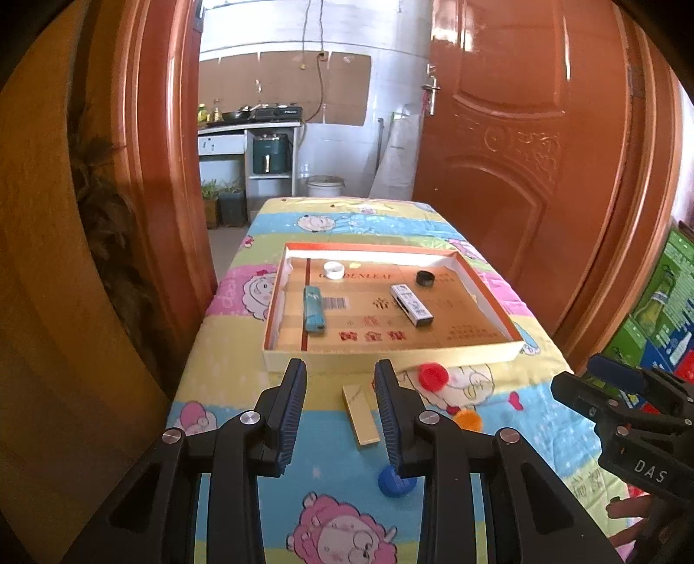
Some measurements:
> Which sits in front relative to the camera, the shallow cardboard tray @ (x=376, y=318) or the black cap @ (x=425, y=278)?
The shallow cardboard tray.
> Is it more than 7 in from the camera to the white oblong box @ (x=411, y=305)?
Yes.
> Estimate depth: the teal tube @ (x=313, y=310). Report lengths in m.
0.311 m.
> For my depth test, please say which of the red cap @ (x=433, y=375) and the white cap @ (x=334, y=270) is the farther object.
The white cap.
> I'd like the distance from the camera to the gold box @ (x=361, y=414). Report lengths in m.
0.212 m.
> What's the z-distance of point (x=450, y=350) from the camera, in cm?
25.8 cm.
